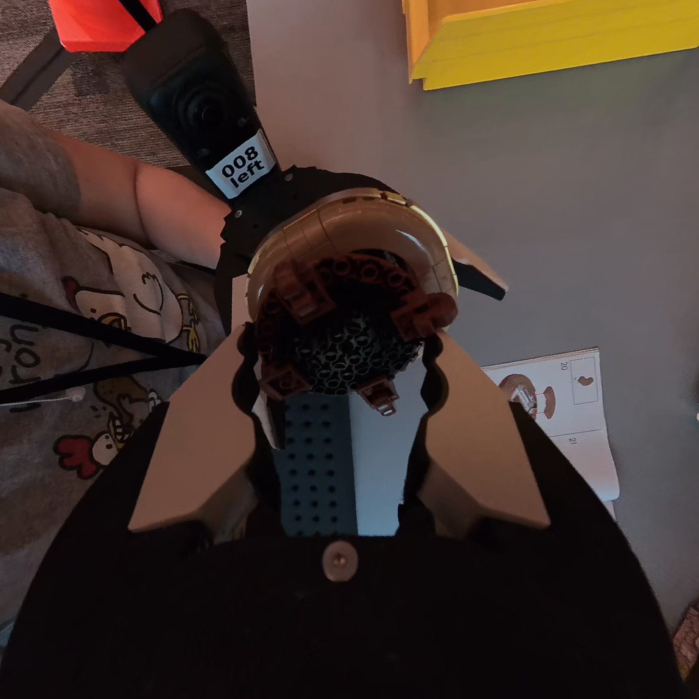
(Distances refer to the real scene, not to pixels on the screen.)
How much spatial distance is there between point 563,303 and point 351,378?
0.33 meters

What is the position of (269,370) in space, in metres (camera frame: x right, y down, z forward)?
(-0.036, 0.010, 0.133)

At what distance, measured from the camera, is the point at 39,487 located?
0.711ft

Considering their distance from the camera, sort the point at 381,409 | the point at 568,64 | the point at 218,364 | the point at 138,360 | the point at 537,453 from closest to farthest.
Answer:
the point at 537,453 → the point at 218,364 → the point at 381,409 → the point at 138,360 → the point at 568,64

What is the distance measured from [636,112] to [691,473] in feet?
1.35

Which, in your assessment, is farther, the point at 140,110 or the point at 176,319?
the point at 140,110

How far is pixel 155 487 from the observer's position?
6.5 centimetres

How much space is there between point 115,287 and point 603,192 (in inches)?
20.08

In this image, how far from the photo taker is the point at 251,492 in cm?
7.0

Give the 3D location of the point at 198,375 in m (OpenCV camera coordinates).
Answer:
(-0.049, 0.009, 0.098)

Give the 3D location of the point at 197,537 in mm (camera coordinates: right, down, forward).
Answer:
(-30, 37, 60)

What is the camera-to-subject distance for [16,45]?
3.249 feet

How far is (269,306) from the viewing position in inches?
4.79

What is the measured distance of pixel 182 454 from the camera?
0.07 m

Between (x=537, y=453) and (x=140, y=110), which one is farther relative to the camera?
(x=140, y=110)

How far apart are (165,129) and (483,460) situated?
0.18 metres

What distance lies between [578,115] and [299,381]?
411mm

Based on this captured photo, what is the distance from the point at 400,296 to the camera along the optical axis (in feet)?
0.40

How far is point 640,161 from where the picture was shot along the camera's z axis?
0.33 metres

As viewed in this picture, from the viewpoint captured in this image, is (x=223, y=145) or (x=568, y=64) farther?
(x=568, y=64)

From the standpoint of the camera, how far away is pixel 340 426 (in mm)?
370

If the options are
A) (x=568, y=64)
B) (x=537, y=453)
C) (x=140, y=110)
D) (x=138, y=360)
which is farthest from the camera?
(x=140, y=110)

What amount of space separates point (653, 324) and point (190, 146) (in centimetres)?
46.9
